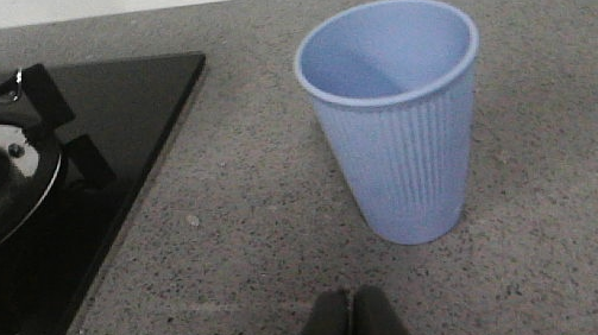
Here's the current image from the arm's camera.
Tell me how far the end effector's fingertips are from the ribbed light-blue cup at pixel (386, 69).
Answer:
roughly 20.9 cm
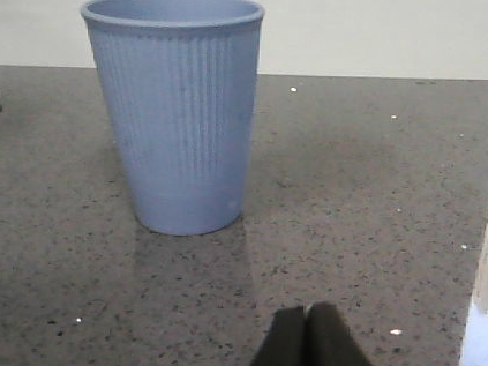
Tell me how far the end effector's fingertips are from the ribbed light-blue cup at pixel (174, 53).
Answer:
roughly 15.8 cm
